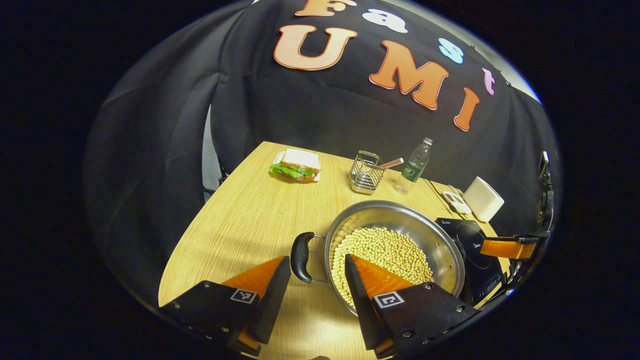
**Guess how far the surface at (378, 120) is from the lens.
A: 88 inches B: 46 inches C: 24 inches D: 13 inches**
C

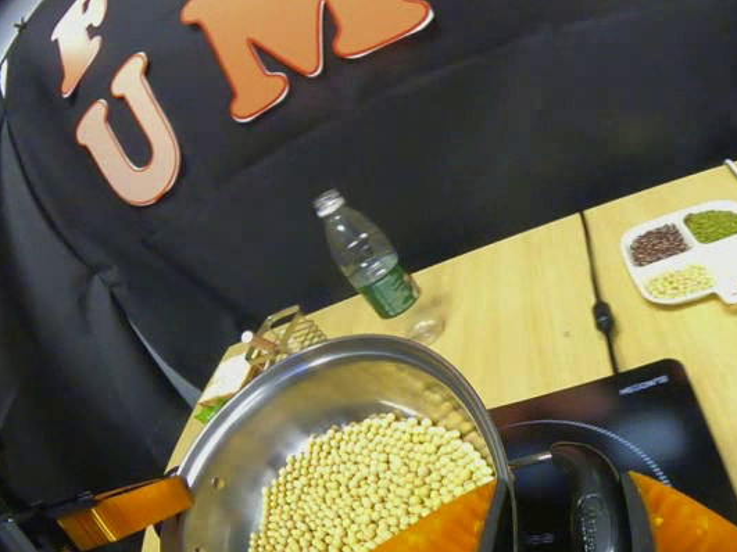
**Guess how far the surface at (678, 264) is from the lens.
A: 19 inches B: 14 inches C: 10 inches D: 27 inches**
B

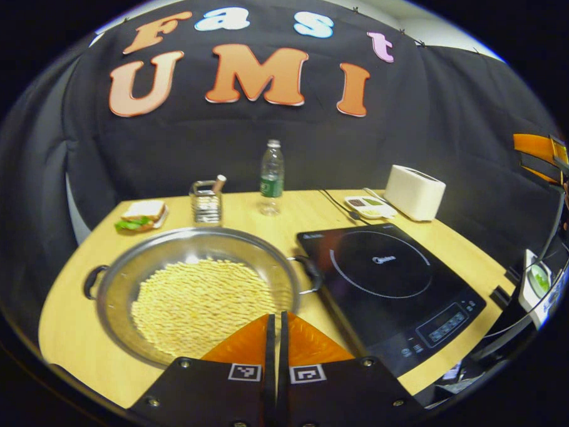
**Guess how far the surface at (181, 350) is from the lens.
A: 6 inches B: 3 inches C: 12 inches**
A

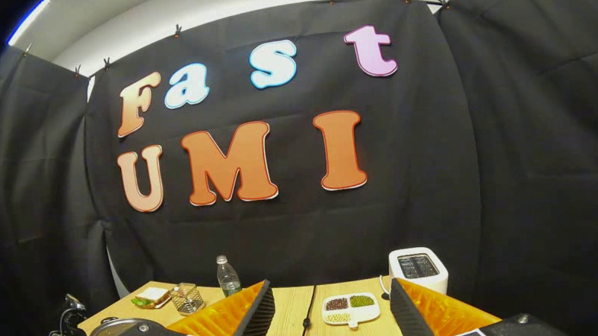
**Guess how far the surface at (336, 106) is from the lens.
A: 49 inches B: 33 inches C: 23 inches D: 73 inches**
B

